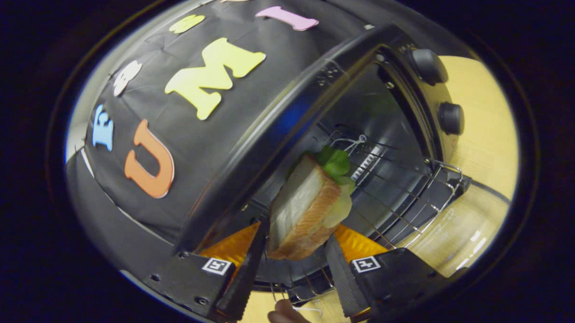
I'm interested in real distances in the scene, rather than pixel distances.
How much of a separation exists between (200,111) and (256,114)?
21.8 centimetres

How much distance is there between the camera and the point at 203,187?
0.55 meters

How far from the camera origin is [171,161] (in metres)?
0.50

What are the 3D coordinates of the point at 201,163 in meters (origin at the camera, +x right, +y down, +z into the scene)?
(-0.328, 0.006, 0.527)

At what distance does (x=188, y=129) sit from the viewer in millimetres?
489

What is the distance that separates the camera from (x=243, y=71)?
0.46 metres

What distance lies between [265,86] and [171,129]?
1.357ft

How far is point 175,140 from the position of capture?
0.49 m

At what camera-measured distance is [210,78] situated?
454 millimetres

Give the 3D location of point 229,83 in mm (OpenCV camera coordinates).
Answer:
(-214, -327, 469)

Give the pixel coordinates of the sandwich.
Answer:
(308,205)

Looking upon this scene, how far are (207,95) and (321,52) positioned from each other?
1.602 feet

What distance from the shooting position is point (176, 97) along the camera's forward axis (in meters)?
0.45

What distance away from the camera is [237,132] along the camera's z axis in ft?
1.70

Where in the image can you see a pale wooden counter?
[483,132]

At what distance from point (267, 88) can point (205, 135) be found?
29.6 centimetres

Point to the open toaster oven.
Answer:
[365,113]
